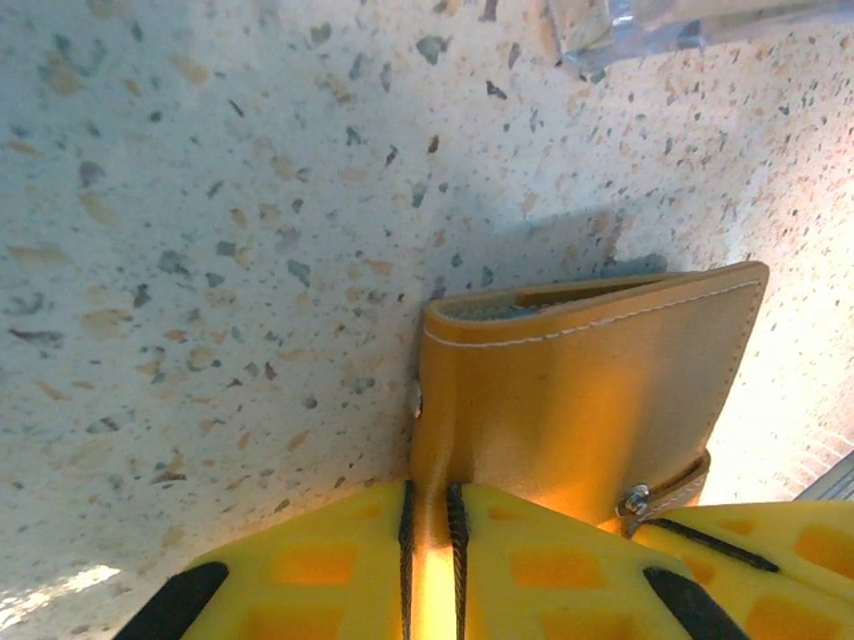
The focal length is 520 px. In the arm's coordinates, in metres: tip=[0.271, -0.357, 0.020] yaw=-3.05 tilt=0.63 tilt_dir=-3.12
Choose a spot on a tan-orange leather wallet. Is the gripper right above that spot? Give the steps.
Tan-orange leather wallet: pixel (570, 394)
Going straight down, the gripper lands at: (434, 509)
Error right in the picture ≈ 0.022 m
Error up in the picture ≈ 0.022 m
Picture right, in the arm's axes = (cos(yaw), sin(yaw)) = (cos(-3.05), sin(-3.05)) = (-0.996, -0.091)
Picture up, in the arm's axes = (-sin(yaw), cos(yaw)) = (0.091, -0.996)
Move = error right × picture right + error up × picture up = 0.022 × (-0.996, -0.091) + 0.022 × (0.091, -0.996) = (-0.020, -0.024) m
New position = tip + move = (0.271, -0.357) + (-0.020, -0.024) = (0.251, -0.381) m
Distance to move = √((-0.020)² + (-0.024)²) = 0.031 m
Lined up (within 0.02 m)? 0.031 ≥ 0.02, so no
